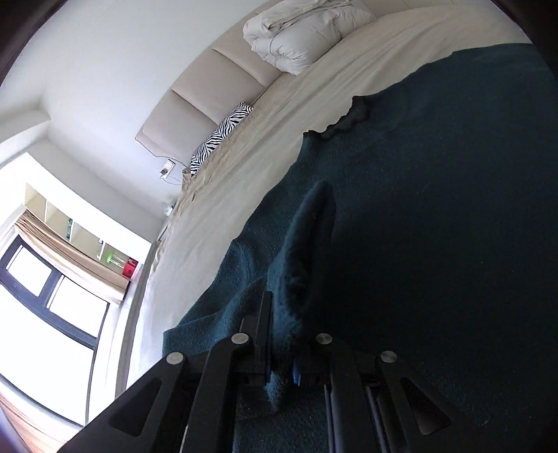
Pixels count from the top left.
Query: Can you tell me which is farther away, the spot at pixel (258, 74) or the spot at pixel (464, 266)?
Result: Of the spot at pixel (258, 74) and the spot at pixel (464, 266), the camera is farther from the spot at pixel (258, 74).
Query: Looking at this photo, what's the depth of the spot at pixel (153, 244)?
Result: The spot at pixel (153, 244) sits 63.8 inches from the camera.
Query: how far between the spot at pixel (436, 135) and the spot at pixel (153, 244)
Result: In the real scene, the spot at pixel (436, 135) and the spot at pixel (153, 244) are separated by 76.2 inches, point to point.
Query: Pick the nearer of the spot at pixel (381, 300) and the spot at pixel (312, 171).
Result: Comparing the spot at pixel (381, 300) with the spot at pixel (312, 171), the nearer to the camera is the spot at pixel (381, 300).
Query: Determine the distance from the spot at pixel (381, 300) to the spot at pixel (258, 74).
Result: From the spot at pixel (381, 300) to the spot at pixel (258, 74) it is 57.8 inches.
Query: Tell me how far into the scene the spot at pixel (436, 135) sits, measured from the camera.
Result: In this image, the depth of the spot at pixel (436, 135) is roughly 5.0 inches.
Query: Tell me the distance from the viewpoint to the spot at pixel (157, 161).
Result: The depth of the spot at pixel (157, 161) is 63.9 inches.
Query: Next, the distance between the spot at pixel (464, 266) and the spot at pixel (157, 161).
Result: The distance separating the spot at pixel (464, 266) and the spot at pixel (157, 161) is roughly 82.4 inches.
